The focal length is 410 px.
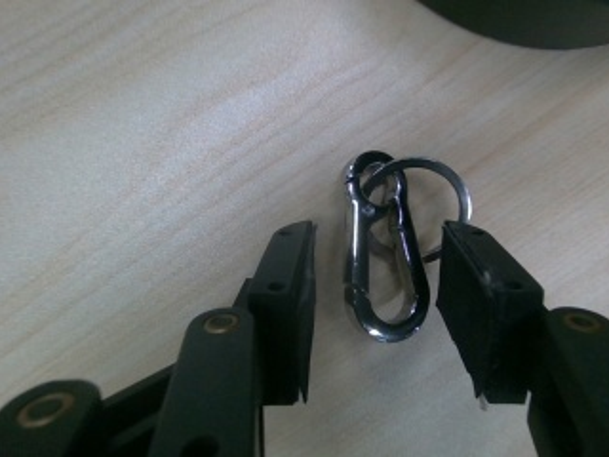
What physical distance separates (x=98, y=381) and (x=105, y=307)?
0.020 meters

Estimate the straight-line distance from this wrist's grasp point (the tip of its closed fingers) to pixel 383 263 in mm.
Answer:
4

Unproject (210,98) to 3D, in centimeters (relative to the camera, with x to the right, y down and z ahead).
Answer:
(-2.4, -3.3, 10.7)

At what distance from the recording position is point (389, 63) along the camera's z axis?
109 mm

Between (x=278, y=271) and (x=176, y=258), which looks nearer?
(x=278, y=271)

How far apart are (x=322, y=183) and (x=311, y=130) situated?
0.047 ft

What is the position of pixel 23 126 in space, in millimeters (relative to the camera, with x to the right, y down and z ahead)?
(-68, -25, 106)

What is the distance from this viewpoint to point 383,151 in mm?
111

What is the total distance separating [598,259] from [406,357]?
6.7 centimetres

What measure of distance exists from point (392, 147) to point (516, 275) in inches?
2.09

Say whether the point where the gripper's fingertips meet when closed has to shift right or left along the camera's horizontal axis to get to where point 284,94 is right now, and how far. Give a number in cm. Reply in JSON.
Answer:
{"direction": "left", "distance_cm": 2.4}

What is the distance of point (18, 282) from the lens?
110 millimetres

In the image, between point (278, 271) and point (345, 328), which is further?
point (345, 328)

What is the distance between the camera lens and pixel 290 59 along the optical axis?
0.107 meters

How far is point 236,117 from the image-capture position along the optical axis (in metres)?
0.108

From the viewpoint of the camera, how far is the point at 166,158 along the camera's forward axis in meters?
0.108

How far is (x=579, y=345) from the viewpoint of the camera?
5.8cm

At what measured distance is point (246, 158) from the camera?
109 millimetres

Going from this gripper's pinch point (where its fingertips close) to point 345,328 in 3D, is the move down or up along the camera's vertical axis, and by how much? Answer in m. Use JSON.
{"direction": "down", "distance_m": 0.021}

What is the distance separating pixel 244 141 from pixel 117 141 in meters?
0.031

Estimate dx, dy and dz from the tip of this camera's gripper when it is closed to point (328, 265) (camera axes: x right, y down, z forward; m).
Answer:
(-0.012, 0.003, 0.002)

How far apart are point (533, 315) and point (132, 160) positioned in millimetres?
97

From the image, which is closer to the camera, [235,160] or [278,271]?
[278,271]

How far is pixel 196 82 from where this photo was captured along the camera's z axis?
10.6cm

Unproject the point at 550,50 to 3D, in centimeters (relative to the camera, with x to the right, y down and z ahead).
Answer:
(7.0, -5.1, 11.1)
